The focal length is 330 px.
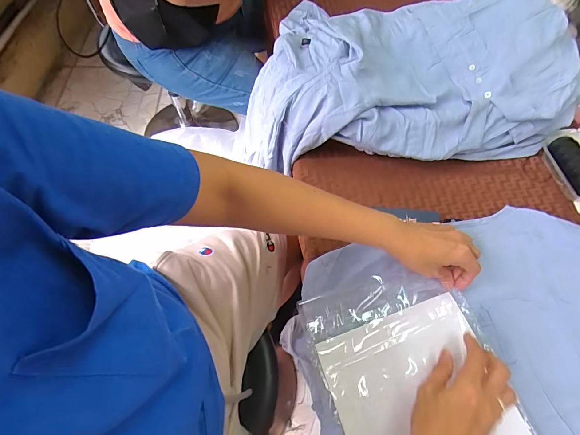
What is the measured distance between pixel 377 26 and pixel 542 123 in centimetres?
32.7

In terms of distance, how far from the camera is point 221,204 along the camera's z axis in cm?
37.4

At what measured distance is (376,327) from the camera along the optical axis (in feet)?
1.465

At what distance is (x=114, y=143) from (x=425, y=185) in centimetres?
45.5

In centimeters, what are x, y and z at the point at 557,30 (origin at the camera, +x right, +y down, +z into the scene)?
(47.5, -33.1, 53.4)

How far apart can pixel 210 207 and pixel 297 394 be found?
808 mm

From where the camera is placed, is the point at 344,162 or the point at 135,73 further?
the point at 135,73

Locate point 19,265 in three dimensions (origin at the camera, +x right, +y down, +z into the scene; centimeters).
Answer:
(-17.8, 3.0, 23.7)

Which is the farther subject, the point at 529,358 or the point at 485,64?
the point at 485,64

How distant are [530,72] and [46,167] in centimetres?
66.4

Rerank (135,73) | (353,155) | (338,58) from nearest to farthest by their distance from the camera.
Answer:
1. (338,58)
2. (353,155)
3. (135,73)

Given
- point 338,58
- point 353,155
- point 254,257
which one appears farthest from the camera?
point 254,257

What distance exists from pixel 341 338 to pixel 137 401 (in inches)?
9.68

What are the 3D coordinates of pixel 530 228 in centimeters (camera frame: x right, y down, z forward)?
(37.3, 1.6, 49.3)

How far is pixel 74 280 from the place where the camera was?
27.1 cm

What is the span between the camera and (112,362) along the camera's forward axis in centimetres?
27.1

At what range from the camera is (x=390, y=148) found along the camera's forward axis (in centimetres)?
51.1

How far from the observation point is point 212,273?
548 mm

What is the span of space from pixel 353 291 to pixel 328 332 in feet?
0.206

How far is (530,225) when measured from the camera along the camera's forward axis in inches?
19.45

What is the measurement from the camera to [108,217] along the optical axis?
0.277 meters

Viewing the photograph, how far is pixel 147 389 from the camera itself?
0.288 meters

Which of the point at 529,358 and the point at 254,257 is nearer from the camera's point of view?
the point at 529,358
